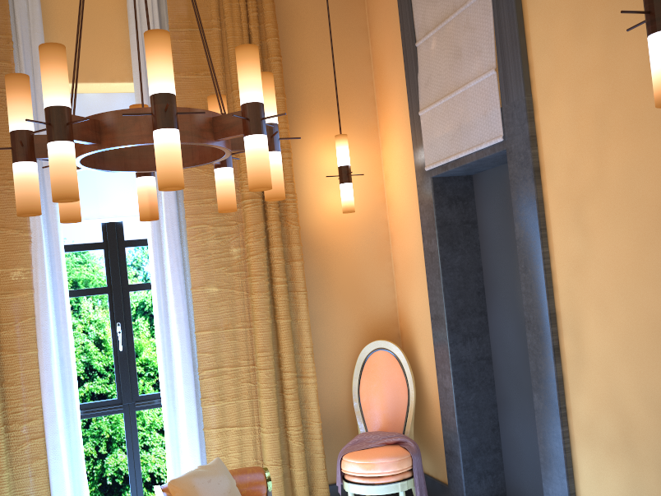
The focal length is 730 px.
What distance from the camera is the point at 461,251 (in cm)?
453

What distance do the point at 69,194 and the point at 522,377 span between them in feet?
9.31

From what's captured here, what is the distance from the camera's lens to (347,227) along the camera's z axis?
17.0 feet

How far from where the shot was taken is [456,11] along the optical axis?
405 cm

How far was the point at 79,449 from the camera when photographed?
4418 millimetres

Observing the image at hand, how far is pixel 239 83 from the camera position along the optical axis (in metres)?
2.69

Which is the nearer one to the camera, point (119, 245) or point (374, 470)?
point (374, 470)

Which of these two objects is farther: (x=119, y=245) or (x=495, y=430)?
(x=119, y=245)

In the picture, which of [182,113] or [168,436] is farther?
[168,436]

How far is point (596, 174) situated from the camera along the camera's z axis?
312 centimetres

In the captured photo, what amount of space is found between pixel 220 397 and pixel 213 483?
0.99m

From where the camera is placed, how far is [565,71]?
326 centimetres

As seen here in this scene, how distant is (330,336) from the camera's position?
5.07 meters

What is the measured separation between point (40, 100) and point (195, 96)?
3.08 ft

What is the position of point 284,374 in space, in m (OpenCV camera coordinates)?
(-0.30, 0.83, 4.74)

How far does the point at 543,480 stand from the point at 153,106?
260cm

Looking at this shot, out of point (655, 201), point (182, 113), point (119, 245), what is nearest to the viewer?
point (182, 113)

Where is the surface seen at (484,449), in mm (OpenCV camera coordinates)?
(952, 1243, 4480)

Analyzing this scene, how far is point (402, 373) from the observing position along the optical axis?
194 inches

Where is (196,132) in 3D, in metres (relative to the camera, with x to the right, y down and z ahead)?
(-0.50, -0.42, 2.69)

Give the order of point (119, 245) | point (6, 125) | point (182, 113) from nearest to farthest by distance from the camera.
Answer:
point (182, 113) < point (6, 125) < point (119, 245)

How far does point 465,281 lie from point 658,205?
5.97 ft

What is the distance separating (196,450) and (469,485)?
67.0 inches
